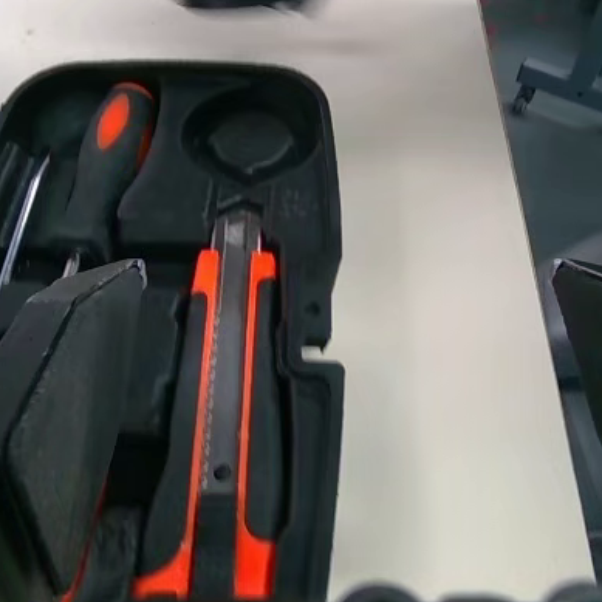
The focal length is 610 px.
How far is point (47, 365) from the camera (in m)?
0.068
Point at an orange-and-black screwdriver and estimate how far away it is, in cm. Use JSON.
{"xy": [107, 161], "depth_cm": 24.3}
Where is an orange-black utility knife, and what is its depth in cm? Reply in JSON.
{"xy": [226, 389], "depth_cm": 19.3}
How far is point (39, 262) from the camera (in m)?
0.228
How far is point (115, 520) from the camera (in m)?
0.179
